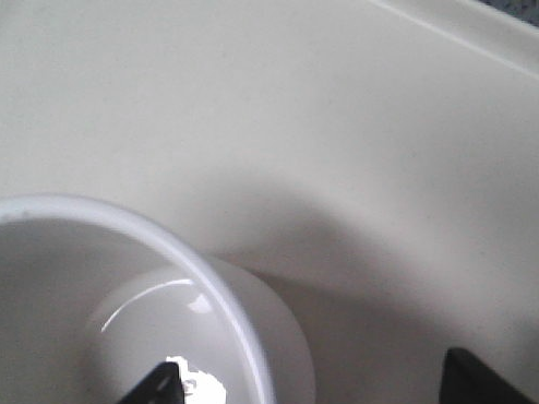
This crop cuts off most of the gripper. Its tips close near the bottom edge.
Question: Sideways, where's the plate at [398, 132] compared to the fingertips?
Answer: 2.7 centimeters right.

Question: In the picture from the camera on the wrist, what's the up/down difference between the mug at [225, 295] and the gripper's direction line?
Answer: 2.8 centimeters up.

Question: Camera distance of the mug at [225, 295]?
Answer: 10.0 centimeters.

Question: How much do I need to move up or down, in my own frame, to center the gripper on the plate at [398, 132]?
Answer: 4.4 centimeters up.

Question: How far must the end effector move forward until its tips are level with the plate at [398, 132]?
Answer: 8.7 centimeters.

